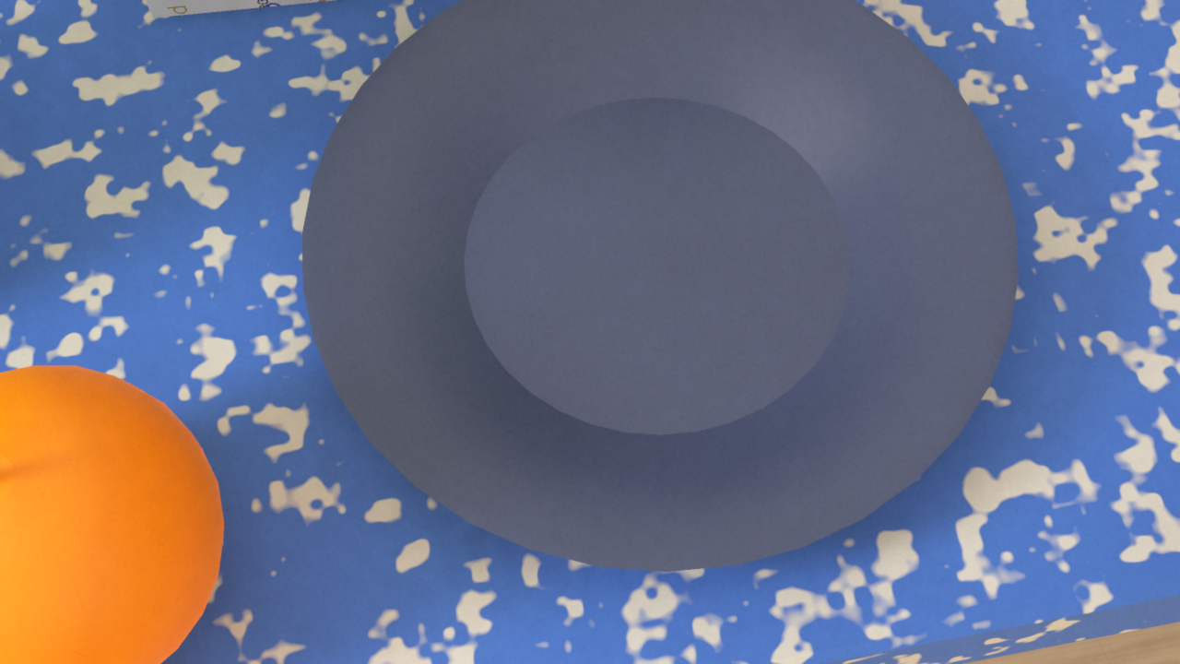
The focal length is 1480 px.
distance camera the plate at [660, 271]
Tell me briefly.
The estimated depth of the plate at [660, 271] from the camera is 0.323 m.

Range to the spot at [409, 77]? Tell me briefly.
Measured from the camera, the spot at [409, 77] is 0.333 m away.

What distance separates the spot at [1143, 602] from the camera? Tell me briefly.
The depth of the spot at [1143, 602] is 0.295 m.

